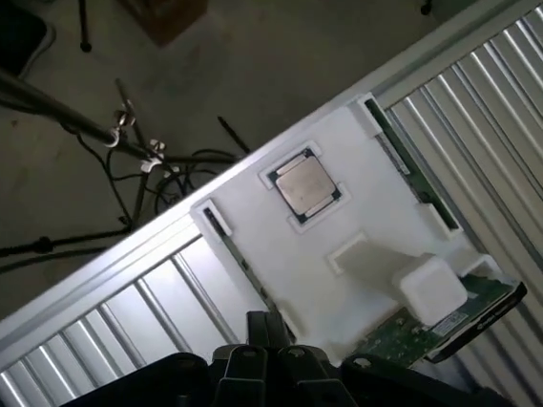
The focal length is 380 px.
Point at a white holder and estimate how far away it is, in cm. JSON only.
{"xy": [362, 197], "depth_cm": 33.8}
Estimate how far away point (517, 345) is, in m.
0.34
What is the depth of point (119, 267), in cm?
33.6
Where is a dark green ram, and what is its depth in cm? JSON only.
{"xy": [411, 166], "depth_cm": 32.2}
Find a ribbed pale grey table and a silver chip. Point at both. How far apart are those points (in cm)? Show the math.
Ribbed pale grey table: pixel (172, 293), depth ≈ 33.7 cm
Silver chip: pixel (304, 188), depth ≈ 32.5 cm
Offset across the image ≈ 15.0 cm
Depth offset = 33.7 - 32.5 = 1.2 cm
Straight-line distance = √(offset across the image² + depth offset²) = √(15.0² + 1.2²) = 15.0 cm
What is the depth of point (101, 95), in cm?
119.6
